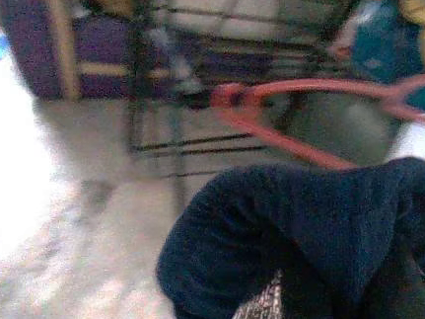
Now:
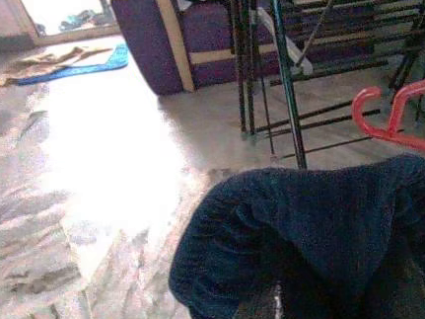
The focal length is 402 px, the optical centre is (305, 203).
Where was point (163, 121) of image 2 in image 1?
[37, 124]
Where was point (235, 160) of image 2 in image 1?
[112, 174]
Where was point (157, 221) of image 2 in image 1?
[11, 226]
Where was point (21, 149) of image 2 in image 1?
out of view
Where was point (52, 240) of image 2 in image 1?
out of view
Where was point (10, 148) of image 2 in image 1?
out of view
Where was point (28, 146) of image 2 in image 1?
out of view
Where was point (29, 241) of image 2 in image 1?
out of view
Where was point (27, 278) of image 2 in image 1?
out of view
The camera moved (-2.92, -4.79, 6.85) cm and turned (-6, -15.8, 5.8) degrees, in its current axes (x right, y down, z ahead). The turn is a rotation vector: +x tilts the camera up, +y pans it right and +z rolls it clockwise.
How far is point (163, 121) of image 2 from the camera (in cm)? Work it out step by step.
Same point in image 1: (37, 124)
Lens distortion: small
With the camera's turn undone = (37, 124) rotated by (6, 15.8, -5.8) degrees = (164, 112)
Parallax in y = 112 - 121 = -9 px, too small to triangulate
Depth: about 145.6 cm
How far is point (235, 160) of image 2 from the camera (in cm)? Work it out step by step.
Same point in image 1: (112, 174)
Lens distortion: small
With the camera's turn undone = (112, 174) rotated by (6, 15.8, -5.8) degrees = (230, 148)
Parallax in y = 148 - 160 = -12 px
Pixels from centre = 148 - 203 = -55 px
Depth = (focal length * move down - pixels from centre * move ahead) / parallax = (402 * (-4.79) - (-55) * 6.85) / (-12) = (-1925.58 - (-376.75)) / (-12) = -1548.83 / (-12) = 129.1 cm
